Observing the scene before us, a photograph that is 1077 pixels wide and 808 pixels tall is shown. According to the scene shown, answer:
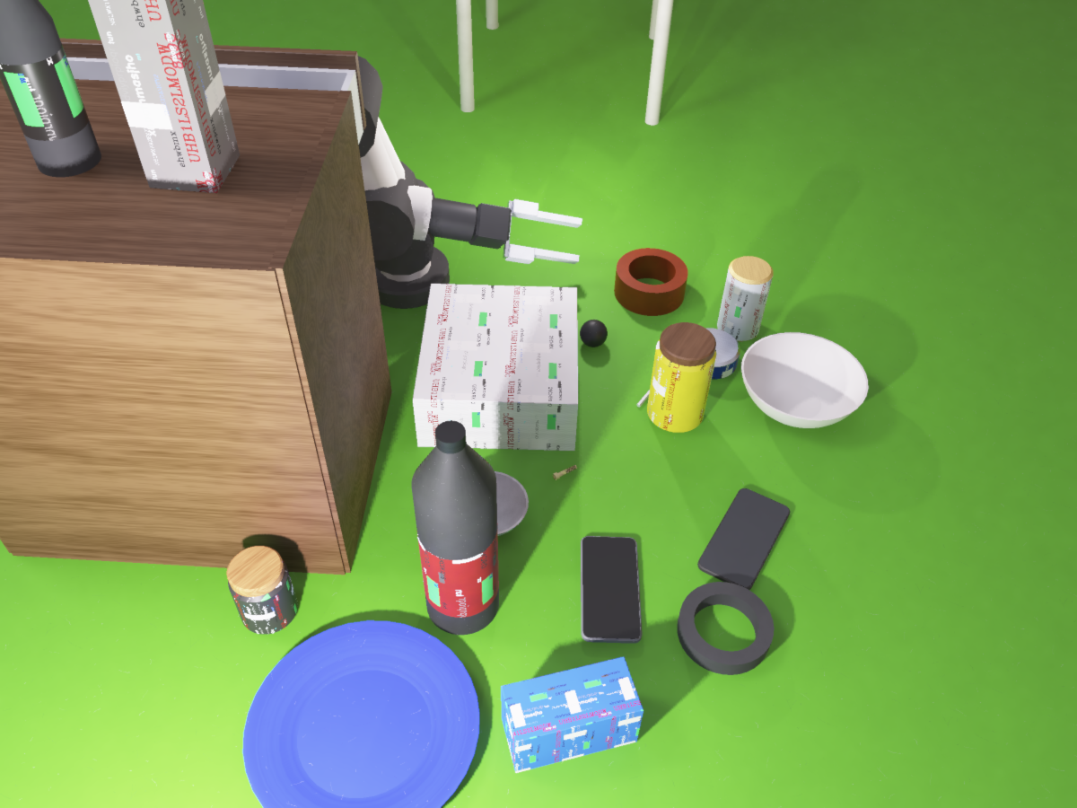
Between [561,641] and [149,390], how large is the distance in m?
0.536

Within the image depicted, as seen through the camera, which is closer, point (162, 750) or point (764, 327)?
point (162, 750)

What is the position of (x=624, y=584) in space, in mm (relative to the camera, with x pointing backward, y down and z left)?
(-1161, 221, -105)

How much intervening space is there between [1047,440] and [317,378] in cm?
102.9

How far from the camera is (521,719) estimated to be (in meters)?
0.966

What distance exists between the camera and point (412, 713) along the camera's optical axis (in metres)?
1.046

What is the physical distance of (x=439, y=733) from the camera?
1027mm

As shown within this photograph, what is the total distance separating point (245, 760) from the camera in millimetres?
988

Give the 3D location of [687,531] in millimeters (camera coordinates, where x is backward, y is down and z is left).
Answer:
(-1227, 166, -194)

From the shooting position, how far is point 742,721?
105.0 cm

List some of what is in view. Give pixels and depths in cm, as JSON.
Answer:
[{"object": "jar", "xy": [262, 590], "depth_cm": 104.9}]

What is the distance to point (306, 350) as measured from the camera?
92.0 cm

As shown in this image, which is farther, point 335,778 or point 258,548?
point 258,548

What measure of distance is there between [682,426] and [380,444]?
1.392 feet

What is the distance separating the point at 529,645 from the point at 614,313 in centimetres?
60.8

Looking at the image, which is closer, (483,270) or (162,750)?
(162,750)

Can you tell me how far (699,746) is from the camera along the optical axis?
1030mm

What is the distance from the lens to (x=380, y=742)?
102.2 cm
